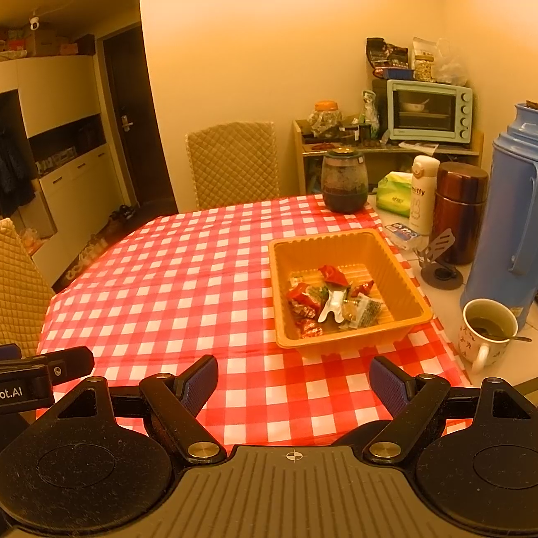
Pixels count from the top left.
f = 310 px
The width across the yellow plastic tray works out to 0.214 meters.
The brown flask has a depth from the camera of 0.508 meters.
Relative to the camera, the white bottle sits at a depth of 0.598 meters.
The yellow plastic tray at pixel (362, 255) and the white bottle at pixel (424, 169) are 0.243 meters apart.
